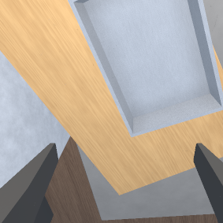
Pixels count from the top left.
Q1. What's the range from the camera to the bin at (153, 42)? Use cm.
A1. around 39.4 centimeters

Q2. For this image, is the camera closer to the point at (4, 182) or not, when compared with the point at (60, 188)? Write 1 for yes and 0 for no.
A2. 1

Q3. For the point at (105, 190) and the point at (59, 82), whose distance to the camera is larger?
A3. the point at (105, 190)

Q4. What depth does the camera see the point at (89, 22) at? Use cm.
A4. around 37.2 centimeters

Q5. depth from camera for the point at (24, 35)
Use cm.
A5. around 42.0 centimeters

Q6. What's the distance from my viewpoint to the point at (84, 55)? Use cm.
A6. around 42.6 centimeters

